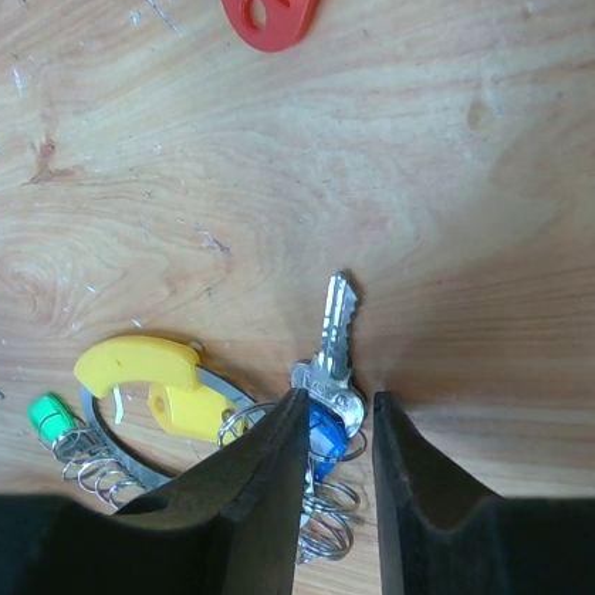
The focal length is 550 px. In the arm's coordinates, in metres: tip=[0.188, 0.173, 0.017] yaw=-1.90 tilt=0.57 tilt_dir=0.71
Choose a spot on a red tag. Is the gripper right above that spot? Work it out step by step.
Red tag: at (287, 27)
Spot straight below the gripper: (347, 396)
Offset right in the image ≈ -0.011 m
Offset up in the image ≈ 0.089 m
Image right, in the arm's axes = (cos(yaw), sin(yaw)) = (cos(-1.90), sin(-1.90)) = (-0.323, -0.946)
Image up, in the arm's axes = (-sin(yaw), cos(yaw)) = (0.946, -0.323)
Move = offset right × image right + offset up × image up = -0.011 × (-0.323, -0.946) + 0.089 × (0.946, -0.323) = (0.088, -0.018) m
New position = tip + move = (0.188, 0.173) + (0.088, -0.018) = (0.276, 0.155) m
Distance to move = √(0.088² + (-0.018)²) = 0.090 m
Lined up (within 0.02 m)? 0.090 ≥ 0.02, so no
